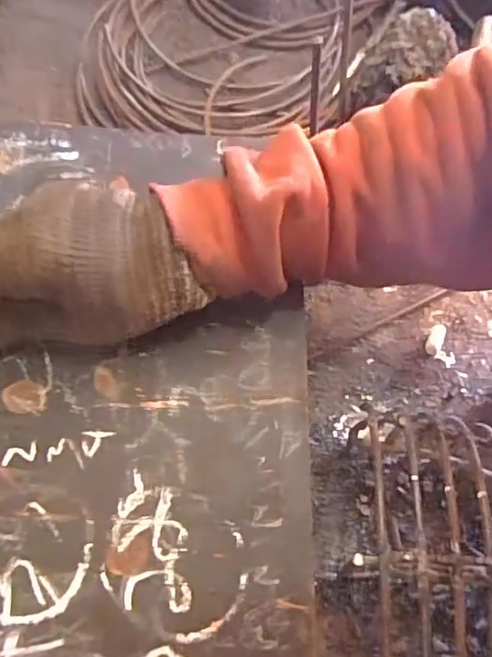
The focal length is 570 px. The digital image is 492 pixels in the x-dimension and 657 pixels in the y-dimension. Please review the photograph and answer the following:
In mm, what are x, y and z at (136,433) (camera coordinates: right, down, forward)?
(-68, 66, 343)

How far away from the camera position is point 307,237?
34.8 centimetres

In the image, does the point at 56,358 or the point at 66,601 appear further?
the point at 56,358

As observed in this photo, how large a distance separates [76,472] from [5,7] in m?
0.545

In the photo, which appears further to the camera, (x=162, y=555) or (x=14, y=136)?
(x=14, y=136)

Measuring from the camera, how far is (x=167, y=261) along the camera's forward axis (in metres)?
0.325

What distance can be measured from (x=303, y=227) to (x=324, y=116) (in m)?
0.285

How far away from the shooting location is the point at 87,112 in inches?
23.39

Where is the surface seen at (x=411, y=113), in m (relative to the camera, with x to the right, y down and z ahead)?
(0.087, -0.110, 0.327)

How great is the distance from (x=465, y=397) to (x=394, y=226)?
0.189 meters

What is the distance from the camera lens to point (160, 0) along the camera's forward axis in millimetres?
653

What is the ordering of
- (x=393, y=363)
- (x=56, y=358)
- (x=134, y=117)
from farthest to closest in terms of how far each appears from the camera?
(x=134, y=117) → (x=393, y=363) → (x=56, y=358)

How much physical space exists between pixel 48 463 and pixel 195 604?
12.0 cm

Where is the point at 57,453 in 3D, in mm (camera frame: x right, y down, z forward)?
(-114, 77, 331)

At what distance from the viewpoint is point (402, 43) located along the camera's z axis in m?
0.481

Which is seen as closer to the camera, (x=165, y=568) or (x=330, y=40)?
(x=165, y=568)

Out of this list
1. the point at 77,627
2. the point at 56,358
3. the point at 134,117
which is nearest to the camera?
the point at 77,627

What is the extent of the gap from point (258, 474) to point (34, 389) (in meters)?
0.148

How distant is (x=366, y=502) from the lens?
421 mm

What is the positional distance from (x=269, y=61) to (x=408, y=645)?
0.555 meters

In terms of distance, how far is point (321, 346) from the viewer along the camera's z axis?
0.487m

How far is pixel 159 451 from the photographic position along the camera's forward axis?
33.9 cm

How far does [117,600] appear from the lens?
0.296 metres
